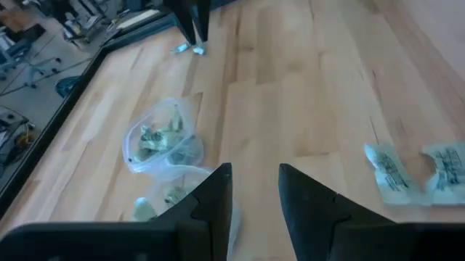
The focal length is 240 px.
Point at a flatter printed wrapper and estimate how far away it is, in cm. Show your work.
Position in the image: (401, 192)
Edges: (368, 145), (408, 204)
Apparent size = sqrt((408 - 368)^2 + (204 - 145)^2) = 71 px
Real size: about 5.6 cm
Distance = focal length * real size / apparent size = 240 * 5.6 / 71 = 18.9 cm
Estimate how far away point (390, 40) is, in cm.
27.9
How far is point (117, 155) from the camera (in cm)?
36.5
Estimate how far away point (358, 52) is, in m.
0.29
